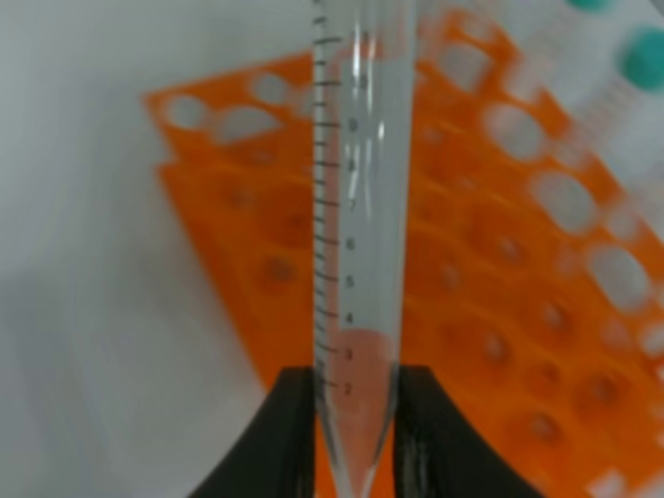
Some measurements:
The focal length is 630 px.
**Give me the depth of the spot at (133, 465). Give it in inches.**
The spot at (133, 465) sits about 9.2 inches away.

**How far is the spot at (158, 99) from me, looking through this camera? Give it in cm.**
Looks like 29.3 centimeters.

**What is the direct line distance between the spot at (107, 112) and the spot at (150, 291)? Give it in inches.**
That's roughly 3.4 inches.

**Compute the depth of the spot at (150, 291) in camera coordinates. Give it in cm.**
Roughly 26.0 centimeters from the viewpoint.

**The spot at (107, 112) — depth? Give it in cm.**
Around 28.6 centimeters.

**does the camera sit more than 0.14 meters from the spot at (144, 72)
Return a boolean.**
true

